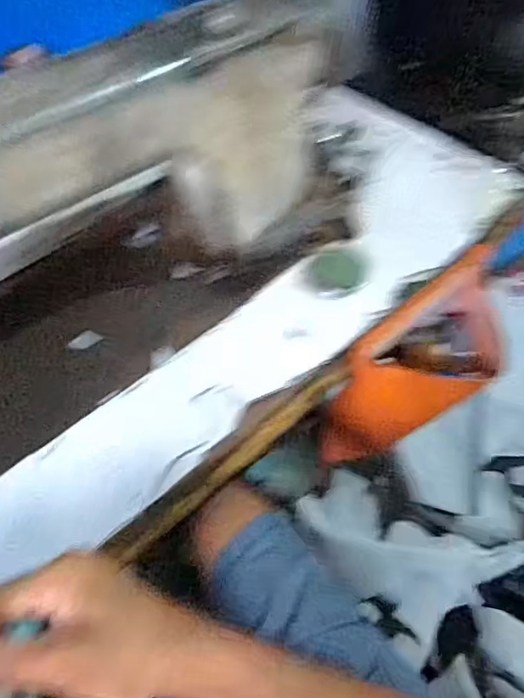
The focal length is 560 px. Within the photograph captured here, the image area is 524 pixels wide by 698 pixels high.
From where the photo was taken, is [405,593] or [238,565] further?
[405,593]

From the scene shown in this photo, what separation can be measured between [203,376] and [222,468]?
0.08 meters

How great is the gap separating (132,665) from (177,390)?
0.688 feet

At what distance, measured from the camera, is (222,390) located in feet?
1.50

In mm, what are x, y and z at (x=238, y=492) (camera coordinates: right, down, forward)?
(-27, 158, 618)

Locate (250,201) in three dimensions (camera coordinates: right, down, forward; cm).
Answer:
(-1.1, -13.1, 49.1)

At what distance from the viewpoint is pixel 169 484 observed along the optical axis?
413 mm

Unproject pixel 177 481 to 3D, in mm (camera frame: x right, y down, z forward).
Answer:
(-64, 98, 417)

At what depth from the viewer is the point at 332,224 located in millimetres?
556

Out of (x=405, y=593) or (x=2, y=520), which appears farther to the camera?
(x=405, y=593)

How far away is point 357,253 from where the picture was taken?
1.799 ft

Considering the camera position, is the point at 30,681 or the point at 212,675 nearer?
the point at 30,681

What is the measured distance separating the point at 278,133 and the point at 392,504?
0.79 meters

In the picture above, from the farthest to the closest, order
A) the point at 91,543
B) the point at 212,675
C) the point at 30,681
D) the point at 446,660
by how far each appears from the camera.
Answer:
the point at 446,660, the point at 91,543, the point at 212,675, the point at 30,681

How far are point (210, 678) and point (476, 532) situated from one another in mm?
849

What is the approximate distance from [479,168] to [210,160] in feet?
1.17

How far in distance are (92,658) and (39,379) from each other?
0.25 metres

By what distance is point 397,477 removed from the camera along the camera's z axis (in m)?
1.08

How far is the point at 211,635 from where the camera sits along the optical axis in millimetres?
326

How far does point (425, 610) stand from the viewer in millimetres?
914

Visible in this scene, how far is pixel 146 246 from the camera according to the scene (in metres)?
0.57

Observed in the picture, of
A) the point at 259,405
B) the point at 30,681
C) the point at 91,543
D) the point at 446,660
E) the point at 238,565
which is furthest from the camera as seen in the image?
the point at 446,660

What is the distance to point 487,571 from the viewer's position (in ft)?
3.23
